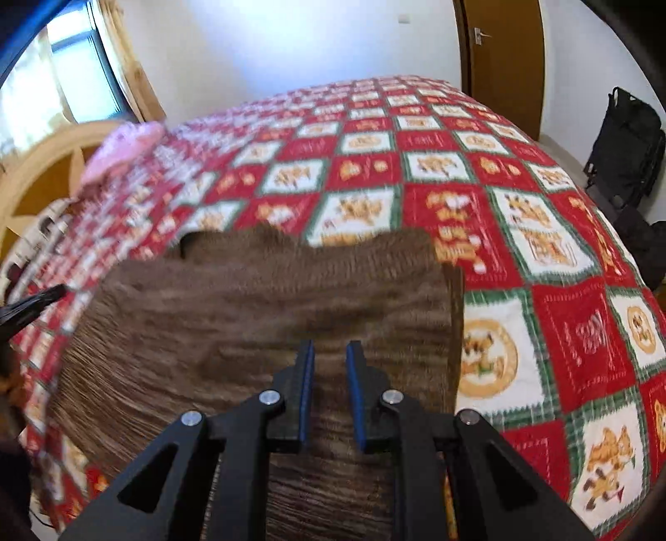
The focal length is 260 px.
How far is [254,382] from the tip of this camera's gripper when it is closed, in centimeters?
5.8

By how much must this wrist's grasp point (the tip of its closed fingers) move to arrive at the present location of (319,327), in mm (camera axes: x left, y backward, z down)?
(5, -36, -8)

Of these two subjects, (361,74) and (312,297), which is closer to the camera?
(312,297)

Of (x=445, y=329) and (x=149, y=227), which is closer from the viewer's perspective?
(x=445, y=329)

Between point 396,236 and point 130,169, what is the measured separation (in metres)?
1.264

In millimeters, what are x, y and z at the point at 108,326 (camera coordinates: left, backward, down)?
(255, -216, 50)

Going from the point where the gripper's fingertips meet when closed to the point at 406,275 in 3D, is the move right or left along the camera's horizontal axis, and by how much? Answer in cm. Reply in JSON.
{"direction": "right", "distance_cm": 5.1}

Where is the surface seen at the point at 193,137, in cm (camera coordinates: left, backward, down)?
(52.0, -78.5, -57.8)

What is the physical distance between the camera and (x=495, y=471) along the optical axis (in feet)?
0.154

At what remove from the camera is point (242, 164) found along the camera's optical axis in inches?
15.47

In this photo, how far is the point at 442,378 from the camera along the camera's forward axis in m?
0.121

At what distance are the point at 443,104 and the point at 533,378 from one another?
630mm

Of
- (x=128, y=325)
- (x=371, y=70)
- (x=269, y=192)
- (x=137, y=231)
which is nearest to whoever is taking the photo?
(x=128, y=325)

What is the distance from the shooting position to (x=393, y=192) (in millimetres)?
260

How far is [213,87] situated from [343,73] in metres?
1.110

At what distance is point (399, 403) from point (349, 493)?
0.073 meters

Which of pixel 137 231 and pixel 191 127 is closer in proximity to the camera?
pixel 137 231

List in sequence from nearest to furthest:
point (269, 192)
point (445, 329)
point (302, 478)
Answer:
point (302, 478) < point (445, 329) < point (269, 192)

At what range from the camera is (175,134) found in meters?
1.092

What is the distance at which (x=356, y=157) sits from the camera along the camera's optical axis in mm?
333

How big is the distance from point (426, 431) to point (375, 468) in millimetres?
66

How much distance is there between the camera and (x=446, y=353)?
12.8cm

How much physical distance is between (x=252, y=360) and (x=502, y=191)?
0.307 metres

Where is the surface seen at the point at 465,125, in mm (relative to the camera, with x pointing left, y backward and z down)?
(-266, -362, -303)

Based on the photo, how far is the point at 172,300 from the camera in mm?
210

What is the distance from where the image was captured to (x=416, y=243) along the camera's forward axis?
6.73 inches

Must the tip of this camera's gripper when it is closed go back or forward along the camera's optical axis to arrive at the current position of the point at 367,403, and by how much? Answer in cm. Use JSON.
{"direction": "back", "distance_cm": 4.9}
